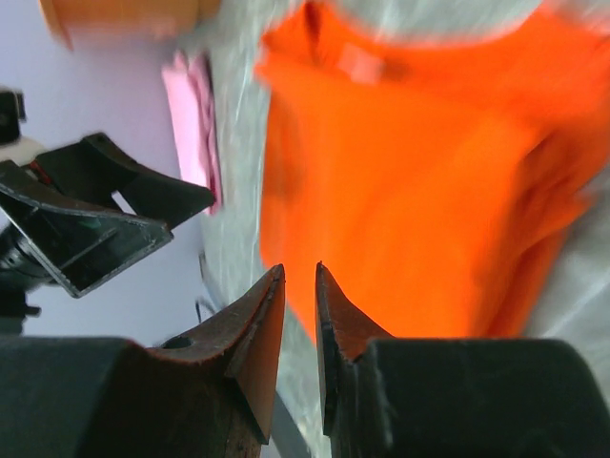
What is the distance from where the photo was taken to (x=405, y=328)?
19.3 cm

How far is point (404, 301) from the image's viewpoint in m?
0.191

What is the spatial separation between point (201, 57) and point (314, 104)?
1.130ft

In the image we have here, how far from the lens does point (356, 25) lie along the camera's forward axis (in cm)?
21.2

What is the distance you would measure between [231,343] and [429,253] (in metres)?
0.118

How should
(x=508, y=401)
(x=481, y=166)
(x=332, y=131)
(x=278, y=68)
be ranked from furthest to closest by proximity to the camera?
(x=278, y=68) > (x=332, y=131) > (x=481, y=166) > (x=508, y=401)

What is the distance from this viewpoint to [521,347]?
0.033 metres

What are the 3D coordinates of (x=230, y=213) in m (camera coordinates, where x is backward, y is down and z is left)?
(-0.558, -0.021, 0.123)

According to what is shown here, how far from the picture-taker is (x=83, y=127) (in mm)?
679

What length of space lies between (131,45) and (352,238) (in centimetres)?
65.9

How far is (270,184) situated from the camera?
0.315 meters

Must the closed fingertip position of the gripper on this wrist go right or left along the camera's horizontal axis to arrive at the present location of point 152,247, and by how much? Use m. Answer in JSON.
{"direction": "left", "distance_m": 0.100}

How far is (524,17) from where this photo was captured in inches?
5.16

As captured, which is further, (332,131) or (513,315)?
(332,131)

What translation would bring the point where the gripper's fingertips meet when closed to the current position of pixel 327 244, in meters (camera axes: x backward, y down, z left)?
(-0.092, -0.007, -0.015)

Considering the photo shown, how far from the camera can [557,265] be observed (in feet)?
0.459

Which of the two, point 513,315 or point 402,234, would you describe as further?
point 402,234

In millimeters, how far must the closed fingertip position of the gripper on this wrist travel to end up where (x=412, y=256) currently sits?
61

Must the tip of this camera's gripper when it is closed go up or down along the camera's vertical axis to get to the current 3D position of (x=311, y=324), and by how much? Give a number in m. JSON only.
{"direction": "down", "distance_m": 0.059}

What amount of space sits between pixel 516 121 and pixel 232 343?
11.5 cm

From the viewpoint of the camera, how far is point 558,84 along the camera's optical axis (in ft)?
0.387

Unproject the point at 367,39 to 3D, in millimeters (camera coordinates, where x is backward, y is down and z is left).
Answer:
(-206, -104, -30)

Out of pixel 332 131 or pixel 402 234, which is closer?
pixel 402 234

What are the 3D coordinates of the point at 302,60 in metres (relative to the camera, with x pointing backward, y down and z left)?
(-0.246, -0.110, 0.007)

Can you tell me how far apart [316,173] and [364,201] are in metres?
0.049

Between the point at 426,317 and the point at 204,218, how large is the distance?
62.8 cm

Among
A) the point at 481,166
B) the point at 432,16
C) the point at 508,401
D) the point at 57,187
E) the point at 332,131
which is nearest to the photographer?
the point at 508,401
